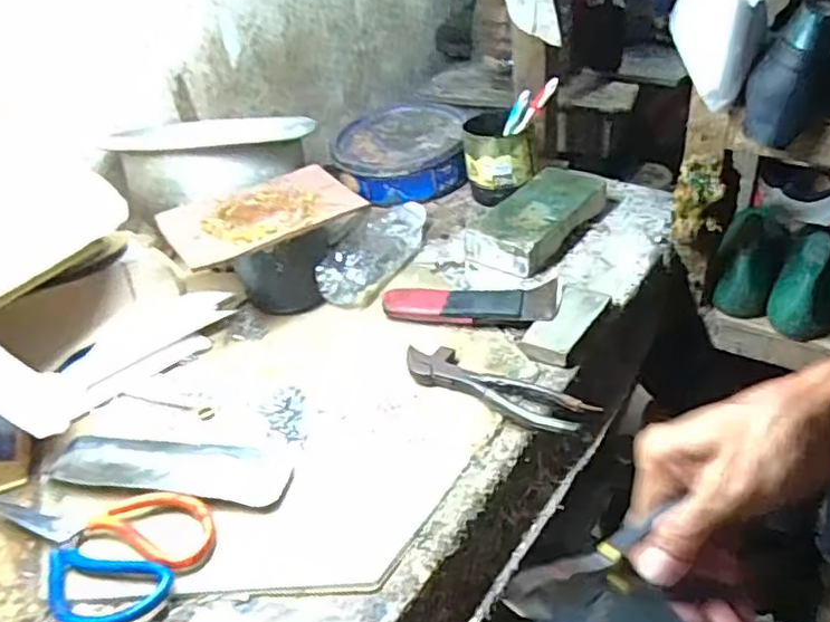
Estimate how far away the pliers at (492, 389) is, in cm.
59.0
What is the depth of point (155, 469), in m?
0.543
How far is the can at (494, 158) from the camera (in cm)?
86.6
